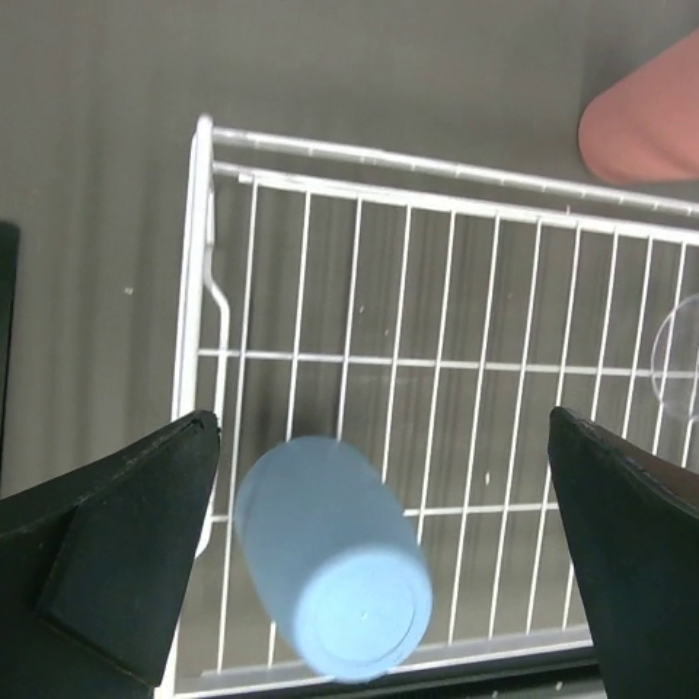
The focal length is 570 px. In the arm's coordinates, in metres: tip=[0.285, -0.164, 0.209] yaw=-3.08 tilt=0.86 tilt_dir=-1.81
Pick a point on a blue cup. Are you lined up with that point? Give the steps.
Blue cup: pixel (335, 561)
Spot straight below the gripper: (278, 363)
Error right in the picture ≈ -0.002 m
Error up in the picture ≈ -0.056 m
Picture right, in the arm's axes = (cos(yaw), sin(yaw)) = (cos(-3.08), sin(-3.08)) = (-0.998, -0.062)
Picture up, in the arm's axes = (-sin(yaw), cos(yaw)) = (0.062, -0.998)
Move = error right · picture right + error up · picture up = -0.002 · (-0.998, -0.062) + (-0.056) · (0.062, -0.998) = (-0.001, 0.056) m
Goal = tip + move = (0.285, -0.164) + (-0.001, 0.056) = (0.284, -0.108) m
Length of the move = √((-0.001)² + 0.056²) = 0.056 m
Lined up (within 0.02 m)? 0.056 ≥ 0.02, so no
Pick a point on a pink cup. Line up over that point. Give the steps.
Pink cup: pixel (653, 124)
Spot straight below the gripper: (278, 363)
Error right in the picture ≈ 0.190 m
Error up in the picture ≈ 0.130 m
Picture right, in the arm's axes = (cos(yaw), sin(yaw)) = (cos(-3.08), sin(-3.08)) = (-0.998, -0.062)
Picture up, in the arm's axes = (-sin(yaw), cos(yaw)) = (0.062, -0.998)
Move = error right · picture right + error up · picture up = 0.190 · (-0.998, -0.062) + 0.130 · (0.062, -0.998) = (-0.182, -0.142) m
Goal = tip + move = (0.285, -0.164) + (-0.182, -0.142) = (0.103, -0.306) m
Length of the move = √((-0.182)² + (-0.142)²) = 0.231 m
Lined up already (within 0.02 m)? 0.231 ≥ 0.02, so no
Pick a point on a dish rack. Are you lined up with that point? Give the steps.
Dish rack: pixel (407, 306)
Spot straight below the gripper: (278, 363)
Error right in the picture ≈ 0.079 m
Error up in the picture ≈ 0.033 m
Picture right, in the arm's axes = (cos(yaw), sin(yaw)) = (cos(-3.08), sin(-3.08)) = (-0.998, -0.062)
Picture up, in the arm's axes = (-sin(yaw), cos(yaw)) = (0.062, -0.998)
Move = error right · picture right + error up · picture up = 0.079 · (-0.998, -0.062) + 0.033 · (0.062, -0.998) = (-0.077, -0.038) m
Goal = tip + move = (0.285, -0.164) + (-0.077, -0.038) = (0.208, -0.202) m
Length of the move = √((-0.077)² + (-0.038)²) = 0.086 m
Lined up (within 0.02 m)? 0.086 ≥ 0.02, so no
